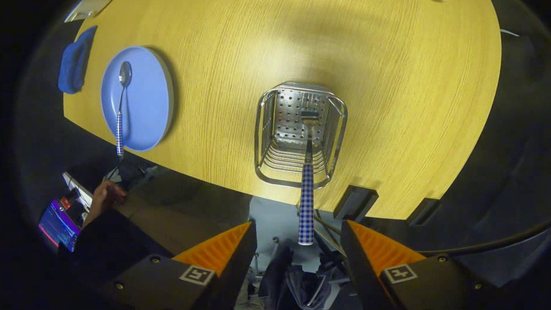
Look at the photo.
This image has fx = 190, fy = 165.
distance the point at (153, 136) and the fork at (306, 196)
0.286 meters
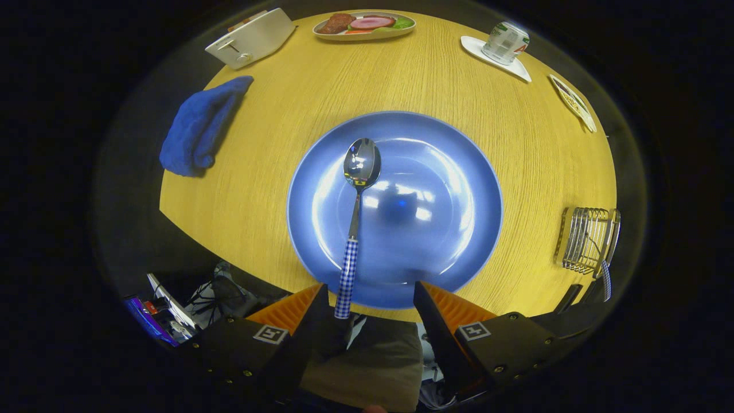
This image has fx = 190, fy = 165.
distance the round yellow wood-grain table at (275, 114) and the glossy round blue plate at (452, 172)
0.235 meters
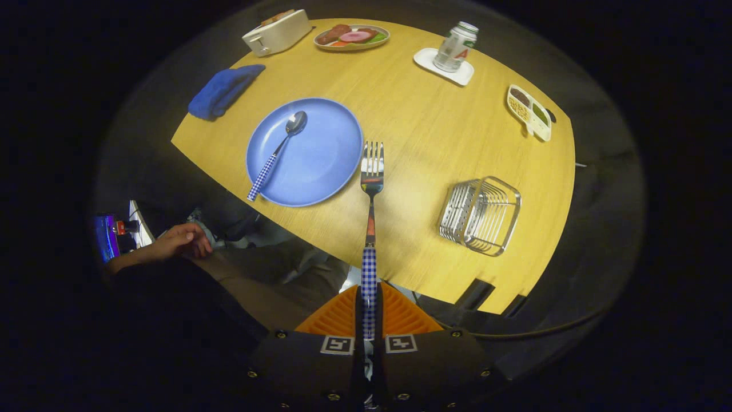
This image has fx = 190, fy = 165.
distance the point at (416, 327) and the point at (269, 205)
0.306 meters
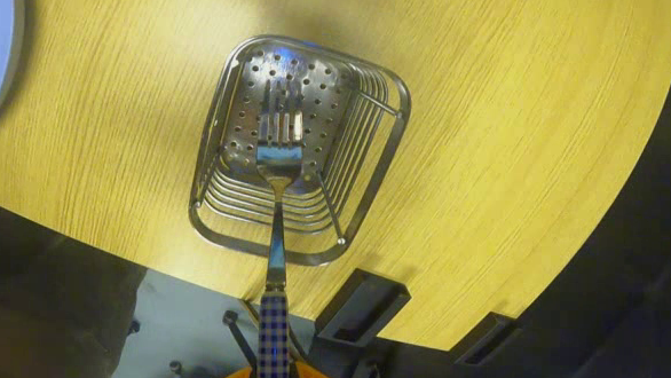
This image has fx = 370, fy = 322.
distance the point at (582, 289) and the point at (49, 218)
0.707 meters
